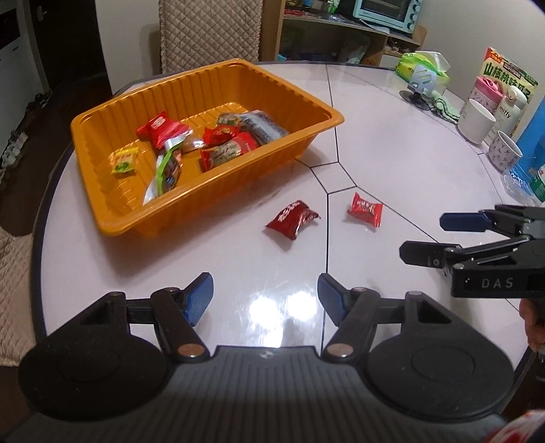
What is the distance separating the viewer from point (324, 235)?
0.256m

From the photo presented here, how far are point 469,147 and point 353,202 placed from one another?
16.96 inches

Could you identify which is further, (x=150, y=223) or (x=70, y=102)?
(x=70, y=102)

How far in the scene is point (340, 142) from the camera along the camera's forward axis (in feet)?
1.156

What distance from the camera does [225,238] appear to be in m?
0.243

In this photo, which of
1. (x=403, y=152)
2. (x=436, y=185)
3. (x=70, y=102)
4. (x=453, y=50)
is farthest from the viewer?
(x=70, y=102)

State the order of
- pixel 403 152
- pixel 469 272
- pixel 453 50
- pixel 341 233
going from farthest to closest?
pixel 453 50, pixel 403 152, pixel 341 233, pixel 469 272

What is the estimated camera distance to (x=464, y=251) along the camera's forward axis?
0.421 feet

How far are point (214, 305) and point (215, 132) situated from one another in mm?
208

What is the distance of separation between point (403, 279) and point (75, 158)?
452 millimetres

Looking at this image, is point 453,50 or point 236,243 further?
point 453,50

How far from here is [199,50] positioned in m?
0.886

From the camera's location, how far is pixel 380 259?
24.5 centimetres

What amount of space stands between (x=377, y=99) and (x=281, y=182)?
0.351m

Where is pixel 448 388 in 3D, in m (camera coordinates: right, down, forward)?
(0.042, 0.039, 0.036)

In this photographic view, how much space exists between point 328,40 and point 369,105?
1151 millimetres

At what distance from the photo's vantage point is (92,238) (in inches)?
8.82

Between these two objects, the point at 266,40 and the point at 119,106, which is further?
the point at 266,40

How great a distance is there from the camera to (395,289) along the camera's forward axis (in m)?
0.225

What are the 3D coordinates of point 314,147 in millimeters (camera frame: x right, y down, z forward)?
(67, -94, 337)

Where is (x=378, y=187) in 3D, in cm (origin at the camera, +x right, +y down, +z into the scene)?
(14.6, -3.7, 30.6)

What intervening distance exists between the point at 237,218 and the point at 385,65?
1.332m

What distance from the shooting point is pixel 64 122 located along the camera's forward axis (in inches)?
60.28
